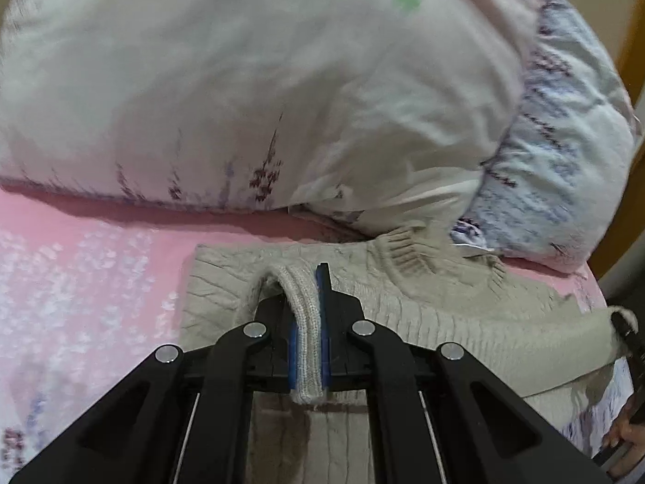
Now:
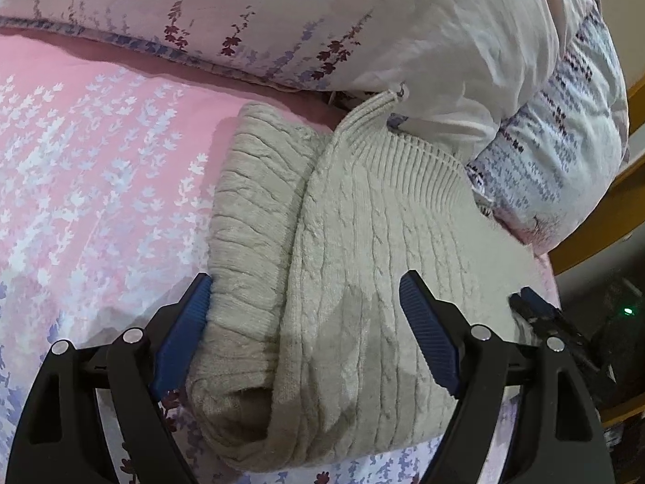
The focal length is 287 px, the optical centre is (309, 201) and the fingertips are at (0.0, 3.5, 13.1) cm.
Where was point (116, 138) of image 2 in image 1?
[106, 287]
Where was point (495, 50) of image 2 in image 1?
[429, 113]
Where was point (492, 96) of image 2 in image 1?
[452, 153]
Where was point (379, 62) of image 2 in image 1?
[307, 174]
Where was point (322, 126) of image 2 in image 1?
[282, 239]
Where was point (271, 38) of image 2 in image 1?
[203, 182]
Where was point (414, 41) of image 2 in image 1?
[330, 144]
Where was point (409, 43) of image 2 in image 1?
[327, 148]
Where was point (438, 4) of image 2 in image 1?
[339, 98]
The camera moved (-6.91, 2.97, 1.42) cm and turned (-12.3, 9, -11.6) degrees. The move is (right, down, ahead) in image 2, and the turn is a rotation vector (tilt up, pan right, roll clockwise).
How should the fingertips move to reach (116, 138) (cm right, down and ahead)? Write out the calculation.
In image 1: (106, 287)
Lens distortion: too large to triangulate
Estimated depth: about 12.3 cm
Right of the camera: about -10.1 cm
Down from the camera: about -3.3 cm
Offset = (right, down, depth) - fingertips = (-10.1, -3.3, 12.3) - (0.0, 3.5, 13.1) = (-10.1, -6.8, -0.8) cm
Would closing now pinch that exact spot? no
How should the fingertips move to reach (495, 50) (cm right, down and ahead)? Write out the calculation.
In image 1: (429, 113)
Lens distortion: too large to triangulate
Estimated depth: about 15.5 cm
Right of the camera: about 13.7 cm
Down from the camera: about -11.1 cm
Offset = (right, down, depth) - fingertips = (13.7, -11.1, 15.5) - (0.0, 3.5, 13.1) = (13.7, -14.6, 2.4) cm
Would closing now pinch that exact spot? no
